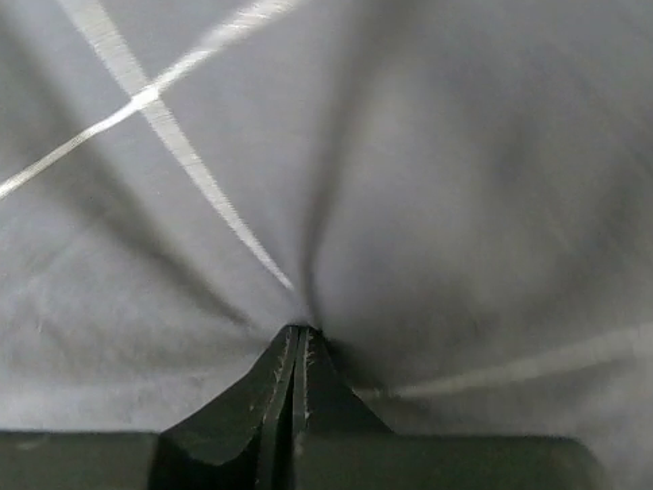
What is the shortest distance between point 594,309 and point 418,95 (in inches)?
2.57

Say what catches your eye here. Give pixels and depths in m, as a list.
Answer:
- fabric (485, 151): 0.123 m

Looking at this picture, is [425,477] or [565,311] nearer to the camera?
[425,477]

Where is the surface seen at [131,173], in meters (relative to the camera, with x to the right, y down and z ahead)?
(-0.054, -0.020, 0.145)

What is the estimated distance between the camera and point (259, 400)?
90 millimetres

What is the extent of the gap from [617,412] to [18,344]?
0.170 m

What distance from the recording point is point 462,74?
11.9cm

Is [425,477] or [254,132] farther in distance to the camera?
[254,132]

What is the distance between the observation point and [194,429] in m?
0.076

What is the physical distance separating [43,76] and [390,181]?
3.96 inches

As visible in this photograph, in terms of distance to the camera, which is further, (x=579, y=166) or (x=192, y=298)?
(x=192, y=298)

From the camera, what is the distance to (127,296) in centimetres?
15.2

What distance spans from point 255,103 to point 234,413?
7.9cm

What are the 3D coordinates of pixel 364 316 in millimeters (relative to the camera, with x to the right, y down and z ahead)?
(10, 19, 139)

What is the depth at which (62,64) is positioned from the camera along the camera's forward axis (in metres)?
0.144

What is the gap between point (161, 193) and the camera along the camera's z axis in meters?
0.144

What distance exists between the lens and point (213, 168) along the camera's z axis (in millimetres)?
139

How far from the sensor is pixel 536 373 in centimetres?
13.2
